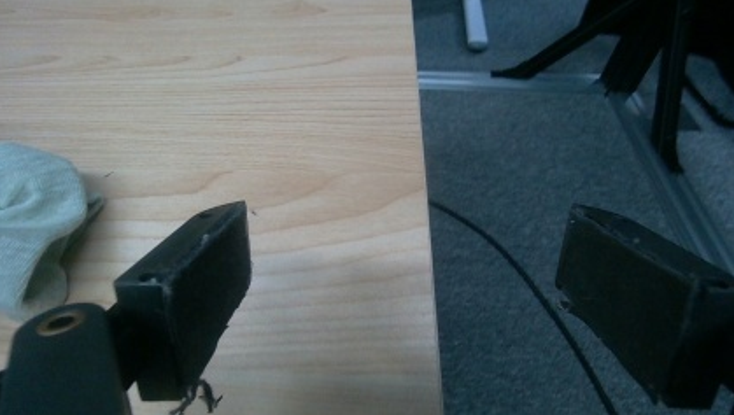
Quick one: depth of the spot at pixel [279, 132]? 19.4 cm.
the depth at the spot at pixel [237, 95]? 21.3 cm.
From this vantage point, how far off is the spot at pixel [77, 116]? 20.2 cm.
